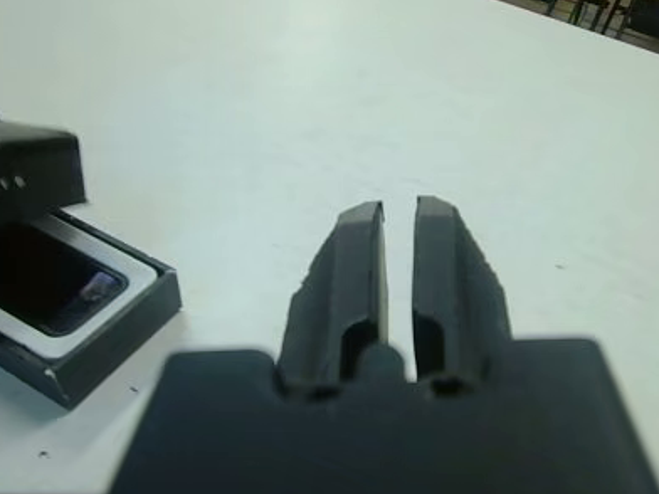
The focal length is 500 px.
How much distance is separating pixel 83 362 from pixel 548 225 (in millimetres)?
220

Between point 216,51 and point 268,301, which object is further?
point 216,51

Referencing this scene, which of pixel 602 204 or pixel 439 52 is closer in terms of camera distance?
pixel 602 204

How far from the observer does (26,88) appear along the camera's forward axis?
0.30 metres

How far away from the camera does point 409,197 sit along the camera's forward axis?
0.27 metres

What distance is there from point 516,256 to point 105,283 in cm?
17.6

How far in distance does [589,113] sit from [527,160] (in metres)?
0.12

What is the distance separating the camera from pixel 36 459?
0.498 ft

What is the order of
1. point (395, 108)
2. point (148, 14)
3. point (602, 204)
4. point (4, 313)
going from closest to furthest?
1. point (4, 313)
2. point (602, 204)
3. point (395, 108)
4. point (148, 14)

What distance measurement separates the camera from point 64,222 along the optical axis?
0.637 feet

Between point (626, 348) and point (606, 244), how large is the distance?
0.07 m

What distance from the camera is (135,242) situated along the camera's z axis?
21.9 cm

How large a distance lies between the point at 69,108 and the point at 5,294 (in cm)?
15.9

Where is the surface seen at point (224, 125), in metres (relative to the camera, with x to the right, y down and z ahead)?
(-0.061, -0.071, 0.300)

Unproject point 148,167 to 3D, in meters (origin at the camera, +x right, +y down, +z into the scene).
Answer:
(-0.089, -0.040, 0.260)

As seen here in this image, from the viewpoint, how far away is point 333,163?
281 millimetres

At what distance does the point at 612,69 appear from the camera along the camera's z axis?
46.8cm

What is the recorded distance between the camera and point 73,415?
0.532ft

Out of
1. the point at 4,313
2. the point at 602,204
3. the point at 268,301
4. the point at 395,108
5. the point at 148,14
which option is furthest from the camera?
the point at 148,14

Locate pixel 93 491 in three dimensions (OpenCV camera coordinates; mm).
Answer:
(-63, 66, 146)

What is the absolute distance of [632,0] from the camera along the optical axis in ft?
5.75

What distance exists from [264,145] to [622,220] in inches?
8.31

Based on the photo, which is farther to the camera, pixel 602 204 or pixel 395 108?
pixel 395 108
